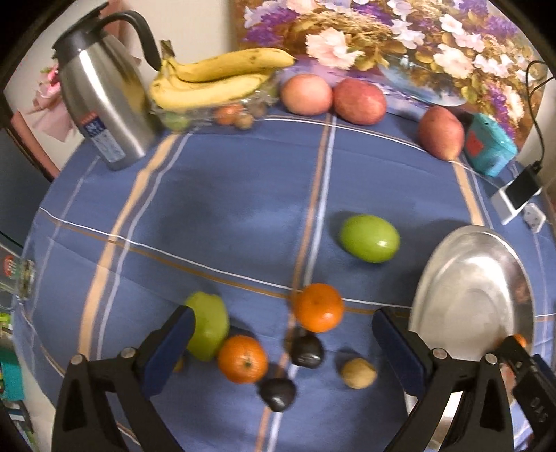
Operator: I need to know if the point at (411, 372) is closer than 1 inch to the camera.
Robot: No.
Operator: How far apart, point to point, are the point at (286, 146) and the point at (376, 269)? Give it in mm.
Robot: 171 millimetres.
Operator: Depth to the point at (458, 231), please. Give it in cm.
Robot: 15.0 centimetres.
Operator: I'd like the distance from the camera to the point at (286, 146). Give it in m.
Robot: 0.235 metres.
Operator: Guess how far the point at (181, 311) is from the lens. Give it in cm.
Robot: 9.2 centimetres.
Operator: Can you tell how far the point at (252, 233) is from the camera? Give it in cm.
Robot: 19.3 centimetres.
